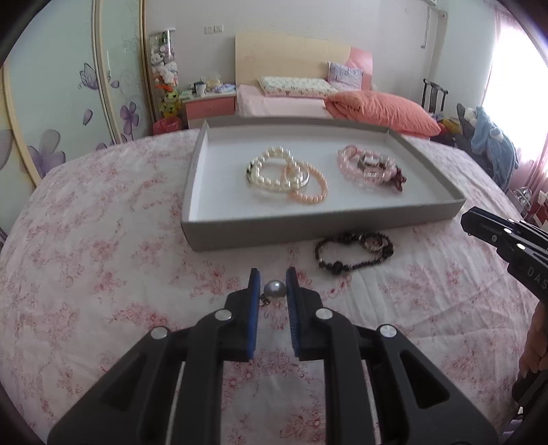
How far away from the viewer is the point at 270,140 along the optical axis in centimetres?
29.3

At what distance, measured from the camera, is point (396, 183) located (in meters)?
0.227

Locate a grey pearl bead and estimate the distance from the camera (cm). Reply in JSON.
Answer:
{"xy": [274, 288], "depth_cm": 11.6}

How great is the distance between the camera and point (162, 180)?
0.741 feet

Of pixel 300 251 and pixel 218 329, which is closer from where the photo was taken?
pixel 218 329

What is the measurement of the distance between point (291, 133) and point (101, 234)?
291 mm

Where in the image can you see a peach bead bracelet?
(308, 188)

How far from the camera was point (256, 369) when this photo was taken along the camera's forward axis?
107 millimetres

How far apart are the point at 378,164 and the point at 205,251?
234 millimetres

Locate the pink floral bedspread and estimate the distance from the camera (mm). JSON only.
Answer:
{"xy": [102, 274], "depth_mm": 137}

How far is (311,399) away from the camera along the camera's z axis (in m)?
0.093

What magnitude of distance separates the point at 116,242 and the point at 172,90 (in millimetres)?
1967

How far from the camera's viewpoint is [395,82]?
1.894 metres

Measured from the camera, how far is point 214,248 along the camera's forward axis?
16.2cm

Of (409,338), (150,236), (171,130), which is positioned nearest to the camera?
(409,338)

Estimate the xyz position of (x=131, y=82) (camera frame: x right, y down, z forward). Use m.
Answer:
(-1.161, -1.157, 1.132)

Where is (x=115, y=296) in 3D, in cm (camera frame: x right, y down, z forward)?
(-12.6, 5.8, 12.7)

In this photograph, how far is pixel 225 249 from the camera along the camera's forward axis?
167mm

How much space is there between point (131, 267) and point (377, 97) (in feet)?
4.666

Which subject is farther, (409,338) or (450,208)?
(450,208)
